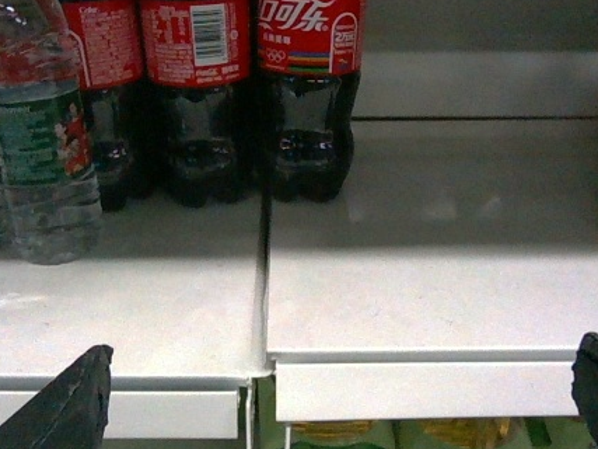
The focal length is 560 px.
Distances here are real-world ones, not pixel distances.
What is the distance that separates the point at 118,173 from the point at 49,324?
0.484ft

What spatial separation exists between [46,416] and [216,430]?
0.233m

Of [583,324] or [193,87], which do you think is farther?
[193,87]

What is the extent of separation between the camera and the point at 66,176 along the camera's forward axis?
1.169 feet

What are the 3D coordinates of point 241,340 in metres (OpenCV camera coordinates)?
(-0.032, 0.065, 0.311)

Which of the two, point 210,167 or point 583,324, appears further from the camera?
point 210,167

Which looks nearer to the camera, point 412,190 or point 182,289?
point 182,289

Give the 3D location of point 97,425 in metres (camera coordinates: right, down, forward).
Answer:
(-0.034, 0.034, 0.092)

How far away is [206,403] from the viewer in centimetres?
29.1

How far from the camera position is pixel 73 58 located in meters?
0.344

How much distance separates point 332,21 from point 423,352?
0.226 meters

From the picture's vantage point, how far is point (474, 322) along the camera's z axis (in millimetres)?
314

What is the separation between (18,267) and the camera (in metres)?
0.364

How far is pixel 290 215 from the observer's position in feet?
1.364

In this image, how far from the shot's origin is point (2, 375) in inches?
11.22

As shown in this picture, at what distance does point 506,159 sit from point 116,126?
34.7 cm

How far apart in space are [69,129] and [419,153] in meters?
0.312

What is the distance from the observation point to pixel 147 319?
325 millimetres

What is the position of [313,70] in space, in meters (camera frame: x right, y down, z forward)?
(0.010, -0.107, 0.392)

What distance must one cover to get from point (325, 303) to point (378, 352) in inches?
1.79

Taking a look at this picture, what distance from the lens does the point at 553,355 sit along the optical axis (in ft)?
0.977
